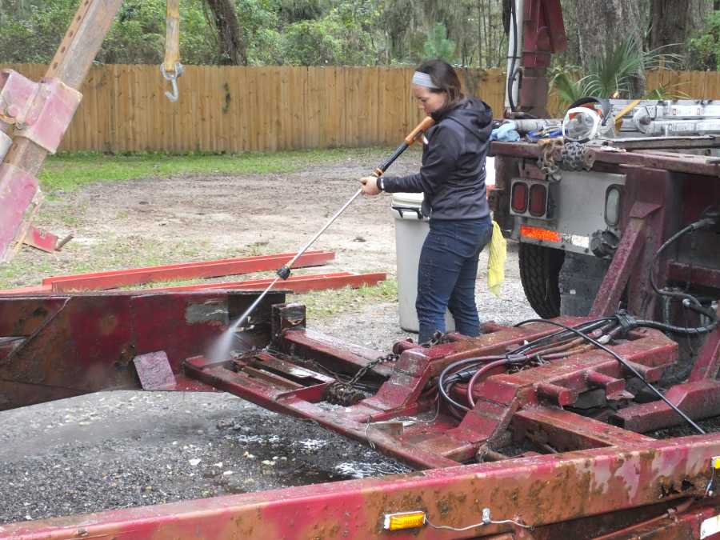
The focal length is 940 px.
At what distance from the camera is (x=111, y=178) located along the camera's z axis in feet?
59.1

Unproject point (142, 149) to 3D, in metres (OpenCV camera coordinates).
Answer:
(-5.35, -2.98, 23.06)

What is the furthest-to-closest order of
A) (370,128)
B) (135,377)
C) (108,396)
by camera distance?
(370,128) → (108,396) → (135,377)

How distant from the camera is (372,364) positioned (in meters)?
4.35

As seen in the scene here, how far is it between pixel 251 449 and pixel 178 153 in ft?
63.3

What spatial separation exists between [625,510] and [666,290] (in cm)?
159

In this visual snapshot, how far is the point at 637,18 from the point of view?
48.6 feet

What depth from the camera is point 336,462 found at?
4.51m

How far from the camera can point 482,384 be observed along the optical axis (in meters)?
3.64

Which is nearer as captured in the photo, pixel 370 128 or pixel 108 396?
pixel 108 396

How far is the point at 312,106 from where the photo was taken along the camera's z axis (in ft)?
80.6

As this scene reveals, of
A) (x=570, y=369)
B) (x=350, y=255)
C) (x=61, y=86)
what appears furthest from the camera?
(x=350, y=255)

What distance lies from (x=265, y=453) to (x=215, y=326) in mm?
683

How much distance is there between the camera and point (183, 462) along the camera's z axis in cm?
452

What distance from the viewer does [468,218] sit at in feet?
16.6

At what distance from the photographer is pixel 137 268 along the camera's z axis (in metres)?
9.43

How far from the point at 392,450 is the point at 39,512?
161 centimetres

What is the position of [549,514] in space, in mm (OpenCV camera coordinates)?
(565, 728, 2793)

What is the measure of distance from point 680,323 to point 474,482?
2.28 m

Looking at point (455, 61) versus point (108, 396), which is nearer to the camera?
point (108, 396)

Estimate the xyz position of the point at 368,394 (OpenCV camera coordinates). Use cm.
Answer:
(4, 58, 433)

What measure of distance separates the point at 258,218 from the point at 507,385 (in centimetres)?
995
